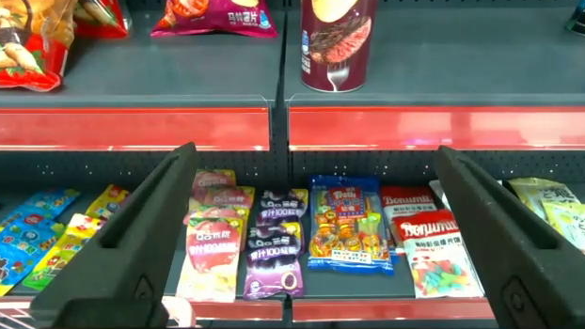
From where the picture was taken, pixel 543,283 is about 0.07 m away.
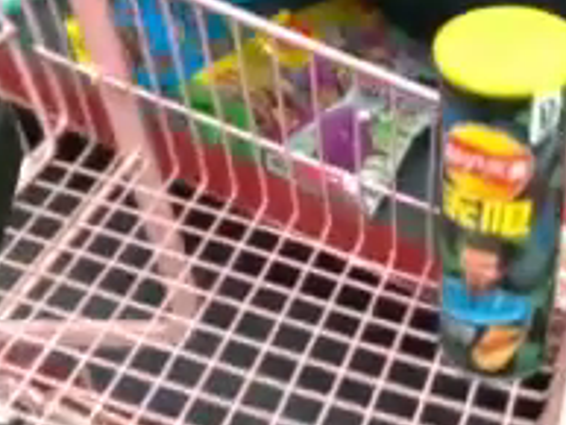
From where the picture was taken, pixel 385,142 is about 0.80 m away.
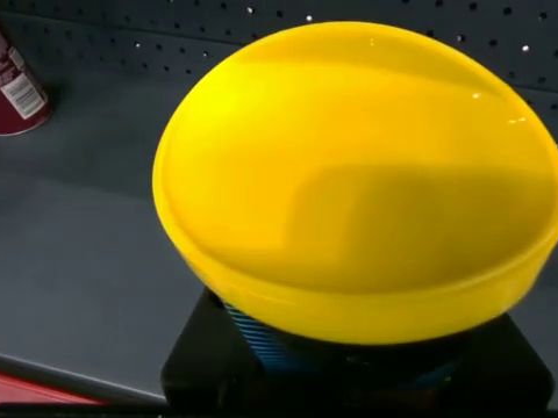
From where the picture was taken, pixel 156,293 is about 0.27 m away.
